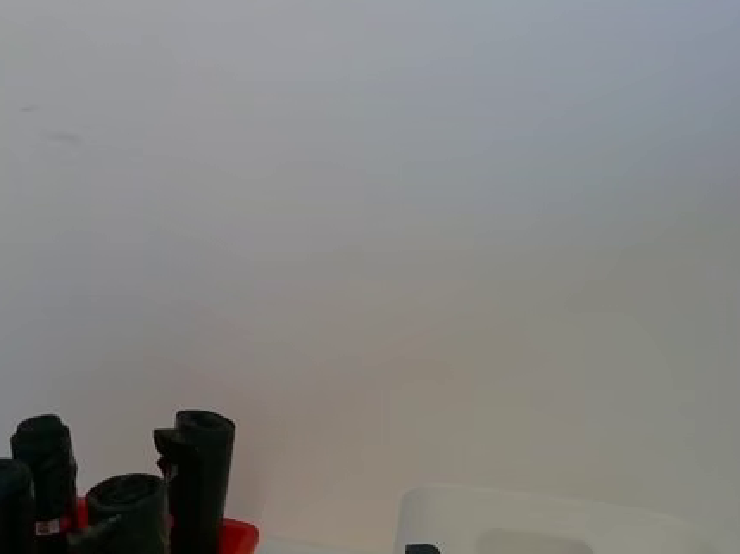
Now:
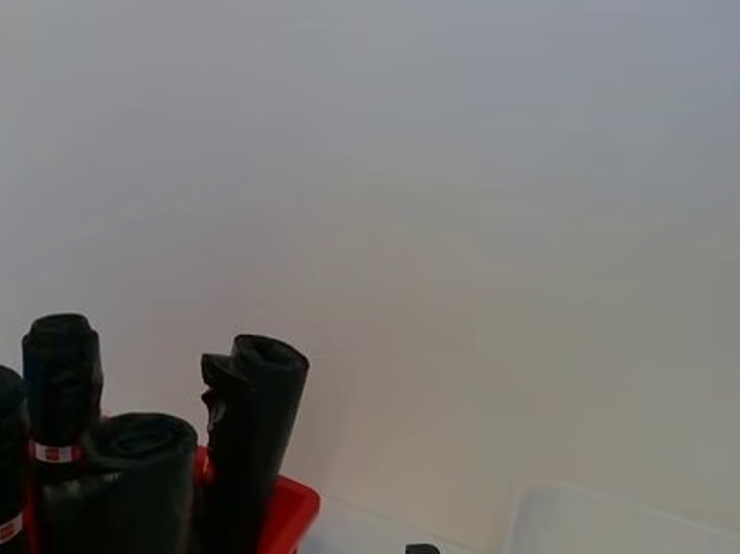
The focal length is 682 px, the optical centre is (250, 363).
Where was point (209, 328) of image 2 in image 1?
[145, 414]
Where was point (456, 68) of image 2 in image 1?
[306, 197]
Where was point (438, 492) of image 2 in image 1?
[350, 515]
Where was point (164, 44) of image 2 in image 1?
[83, 196]
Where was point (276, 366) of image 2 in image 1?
[212, 430]
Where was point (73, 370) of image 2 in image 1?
[54, 457]
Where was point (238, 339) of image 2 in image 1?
[179, 414]
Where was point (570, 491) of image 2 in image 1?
[437, 487]
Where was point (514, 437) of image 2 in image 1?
[397, 460]
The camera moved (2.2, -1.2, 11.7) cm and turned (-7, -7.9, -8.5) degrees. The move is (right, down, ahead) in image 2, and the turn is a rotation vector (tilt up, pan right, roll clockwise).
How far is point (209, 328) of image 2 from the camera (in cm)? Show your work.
Same point in image 1: (145, 414)
Lens distortion: small
Corrected for the turn = (145, 414) rotated by (7, 7.9, 8.5) degrees = (240, 322)
Parallax in x = 240 - 209 = 31 px
Pixels from centre = 240 - 250 = -10 px
Depth = (focal length * move right - pixels from centre * move ahead) / parallax = (682 * 2.2 - (-10) * 11.7) / 31 = (1500.4 - (-117)) / 31 = 1617.4 / 31 = 52.2 cm
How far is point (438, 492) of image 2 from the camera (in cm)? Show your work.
Same point in image 1: (350, 515)
Lens distortion: small
Corrected for the turn = (350, 515) rotated by (7, 7.9, 8.5) degrees = (427, 453)
Parallax in y = 453 - 492 = -39 px
Pixels from centre = 453 - 363 = 90 px
Depth = (focal length * move down - pixels from centre * move ahead) / parallax = (682 * (-1.2) - 90 * 11.7) / (-39) = (-818.4 - 1053) / (-39) = -1871.4 / (-39) = 48.0 cm
